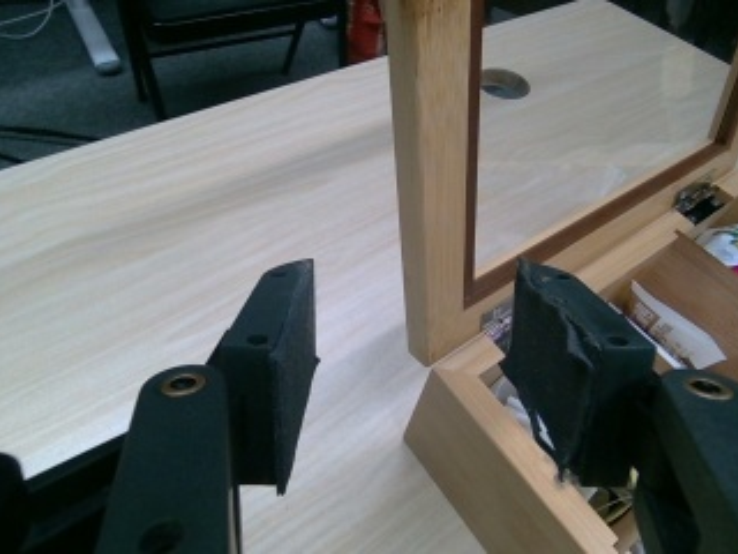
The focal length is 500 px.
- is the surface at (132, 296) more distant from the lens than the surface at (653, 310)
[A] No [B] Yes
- B
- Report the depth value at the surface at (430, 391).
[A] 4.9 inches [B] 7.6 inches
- B
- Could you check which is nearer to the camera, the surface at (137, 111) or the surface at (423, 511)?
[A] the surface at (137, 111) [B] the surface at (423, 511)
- B
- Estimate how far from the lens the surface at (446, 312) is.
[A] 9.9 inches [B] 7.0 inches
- B
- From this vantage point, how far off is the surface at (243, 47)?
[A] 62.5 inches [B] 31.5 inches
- A
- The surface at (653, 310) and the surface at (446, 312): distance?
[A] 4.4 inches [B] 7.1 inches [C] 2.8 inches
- A
